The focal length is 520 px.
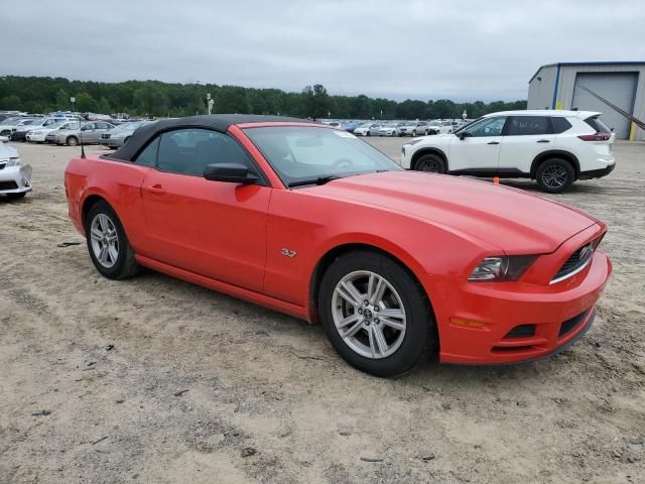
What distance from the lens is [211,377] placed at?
3121mm

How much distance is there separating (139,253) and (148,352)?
1323 mm

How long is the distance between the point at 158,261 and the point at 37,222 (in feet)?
14.2

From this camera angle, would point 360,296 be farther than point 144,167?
No

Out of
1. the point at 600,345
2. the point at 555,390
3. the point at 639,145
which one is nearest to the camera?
the point at 555,390

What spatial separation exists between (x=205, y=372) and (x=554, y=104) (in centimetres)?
4343

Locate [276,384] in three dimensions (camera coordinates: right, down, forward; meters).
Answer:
(-0.27, 0.83, 3.04)

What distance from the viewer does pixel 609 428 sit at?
264 centimetres

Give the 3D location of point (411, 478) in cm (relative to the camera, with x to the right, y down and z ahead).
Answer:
(39, 103, 228)

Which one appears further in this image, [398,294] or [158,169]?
[158,169]

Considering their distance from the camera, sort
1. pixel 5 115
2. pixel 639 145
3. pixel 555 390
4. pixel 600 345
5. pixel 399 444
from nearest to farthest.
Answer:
pixel 399 444, pixel 555 390, pixel 600 345, pixel 639 145, pixel 5 115

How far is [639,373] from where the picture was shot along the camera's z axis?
319 cm

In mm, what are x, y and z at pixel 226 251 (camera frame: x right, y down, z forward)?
(-683, 68, 3699)

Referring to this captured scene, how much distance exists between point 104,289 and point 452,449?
3377 millimetres

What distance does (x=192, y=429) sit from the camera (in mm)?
2619

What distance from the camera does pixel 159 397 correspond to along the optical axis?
2898mm

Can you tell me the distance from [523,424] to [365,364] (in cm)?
91

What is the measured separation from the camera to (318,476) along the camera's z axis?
2.29 metres

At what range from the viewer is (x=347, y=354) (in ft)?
10.5

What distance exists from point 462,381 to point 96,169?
3675 mm

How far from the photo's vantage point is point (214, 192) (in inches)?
148

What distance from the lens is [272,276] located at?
11.4 feet

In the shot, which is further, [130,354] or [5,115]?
[5,115]
